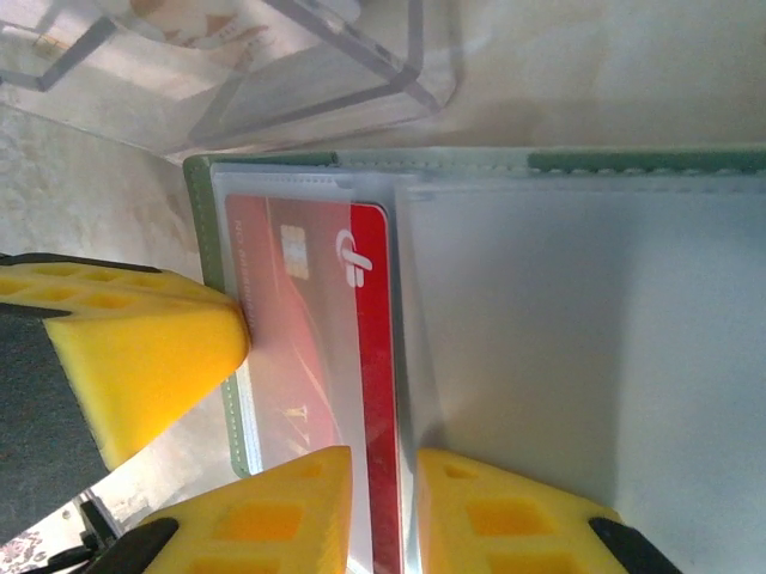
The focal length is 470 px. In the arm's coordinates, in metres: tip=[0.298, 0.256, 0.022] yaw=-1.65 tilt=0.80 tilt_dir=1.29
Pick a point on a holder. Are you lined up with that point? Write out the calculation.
Holder: at (575, 359)
Where the gripper would land, going straight down: (387, 468)
Offset right in the picture: about 0.032 m
Offset up in the picture: about 0.034 m
Picture right, in the arm's axes = (cos(yaw), sin(yaw)) = (cos(-1.65), sin(-1.65)) = (-0.079, -0.997)
Picture up, in the arm's axes = (-sin(yaw), cos(yaw)) = (0.997, -0.079)
Move = offset right * picture right + offset up * picture up = 0.032 * (-0.079, -0.997) + 0.034 * (0.997, -0.079) = (0.031, -0.035) m
Goal = tip + move = (0.298, 0.256) + (0.031, -0.035) = (0.329, 0.221) m
Length of the move = sqrt(0.031^2 + (-0.035)^2) = 0.047 m
Lined up (within 0.02 m)? 0.047 >= 0.02, so no
